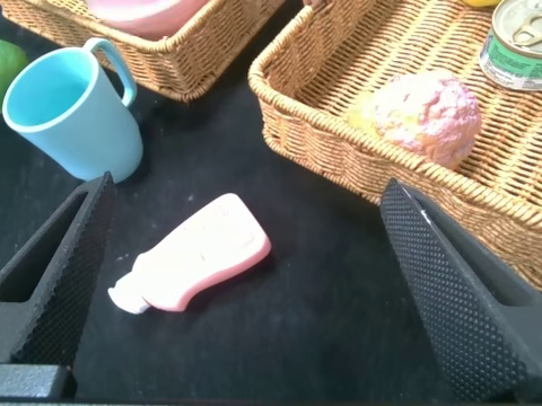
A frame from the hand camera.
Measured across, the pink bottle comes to 4.7 centimeters.
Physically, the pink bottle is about 11.2 centimeters in length.
